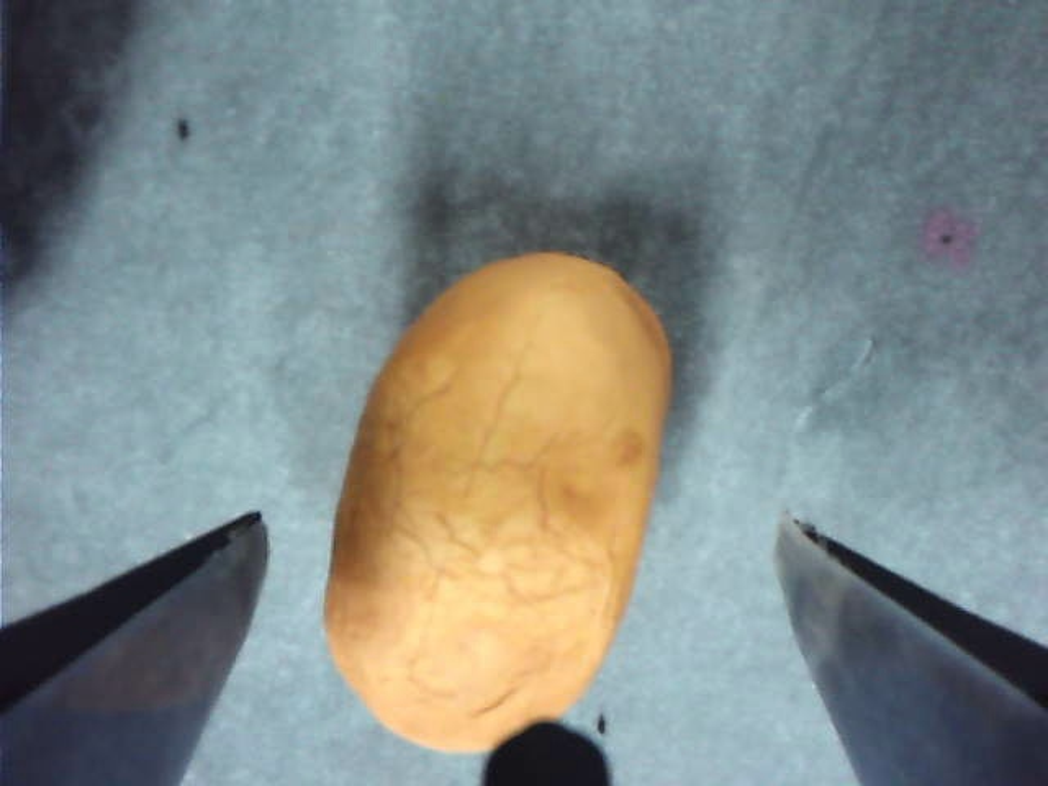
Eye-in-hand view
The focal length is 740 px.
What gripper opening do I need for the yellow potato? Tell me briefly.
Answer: Approximately 5.1 cm.
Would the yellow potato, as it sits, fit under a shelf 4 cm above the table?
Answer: Nope
